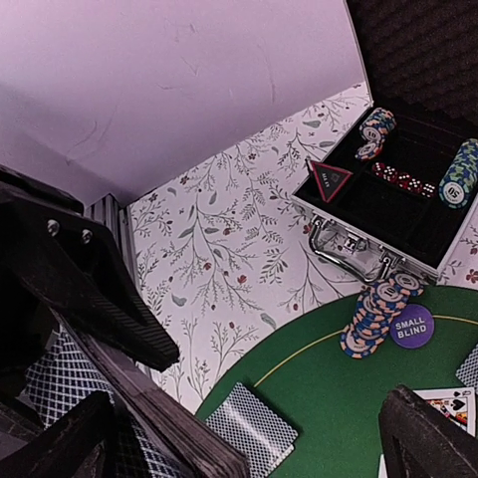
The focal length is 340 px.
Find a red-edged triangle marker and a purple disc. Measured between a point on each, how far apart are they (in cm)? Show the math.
Red-edged triangle marker: pixel (330, 178), depth ~ 41.8 cm
Purple disc: pixel (412, 328), depth ~ 30.1 cm
Offset across the image ~ 17.5 cm
Depth offset = 41.8 - 30.1 = 11.7 cm
Total distance = sqrt(offset across the image**2 + depth offset**2) = sqrt(17.5**2 + 11.7**2) = 21.1 cm
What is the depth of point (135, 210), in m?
0.576
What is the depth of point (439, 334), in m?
0.290
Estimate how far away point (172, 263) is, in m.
0.474
